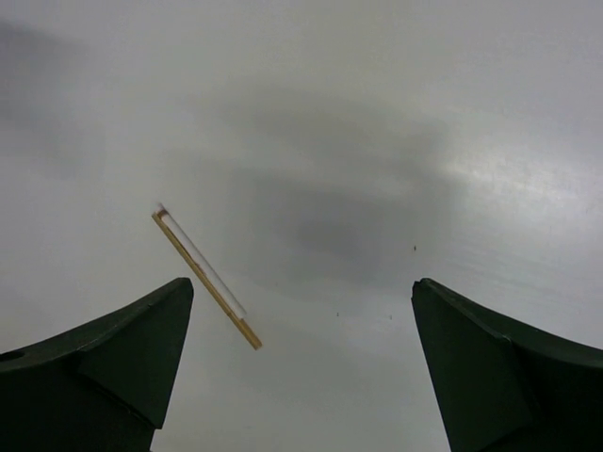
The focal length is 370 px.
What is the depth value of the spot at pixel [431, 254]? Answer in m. ~0.273 metres
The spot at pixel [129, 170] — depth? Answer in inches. ~13.2 inches
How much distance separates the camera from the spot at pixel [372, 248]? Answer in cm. ~28.5 centimetres
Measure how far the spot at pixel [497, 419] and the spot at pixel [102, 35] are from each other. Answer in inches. ~15.2 inches
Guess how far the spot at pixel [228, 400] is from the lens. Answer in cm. ~34.9 centimetres
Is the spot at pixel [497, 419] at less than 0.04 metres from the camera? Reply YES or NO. NO
